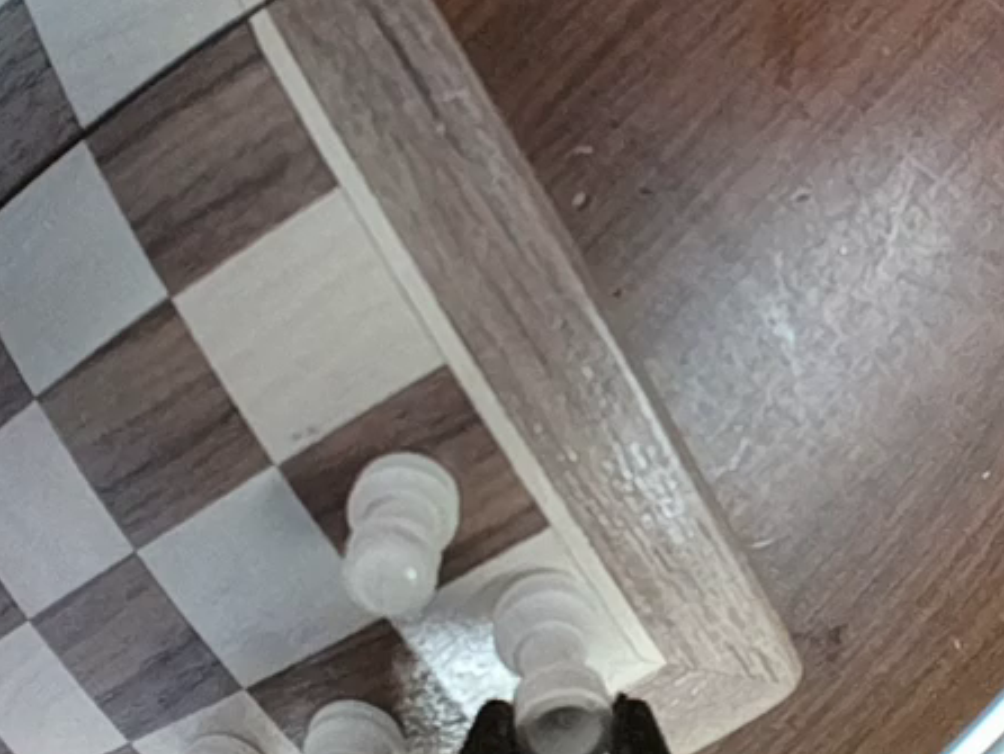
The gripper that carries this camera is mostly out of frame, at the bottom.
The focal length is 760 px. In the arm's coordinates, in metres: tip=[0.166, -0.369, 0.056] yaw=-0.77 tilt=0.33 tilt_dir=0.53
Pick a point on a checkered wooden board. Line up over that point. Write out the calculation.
Checkered wooden board: at (133, 336)
Spot straight below the gripper: (565, 734)
Error right in the image ~ -0.064 m
Error up in the image ~ 0.053 m
Image right, in the arm's axes = (cos(yaw), sin(yaw)) = (cos(-0.77), sin(-0.77)) = (0.718, -0.696)
Image up, in the arm's axes = (-sin(yaw), cos(yaw)) = (0.696, 0.718)
Move = error right * image right + error up * image up = -0.064 * (0.718, -0.696) + 0.053 * (0.696, 0.718) = (-0.009, 0.083) m
Target = tip + move = (0.166, -0.369) + (-0.009, 0.083) = (0.157, -0.286) m
Distance to move = sqrt((-0.009)**2 + 0.083**2) = 0.083 m
Lined up before moving (within 0.02 m)? 0.083 >= 0.02, so no
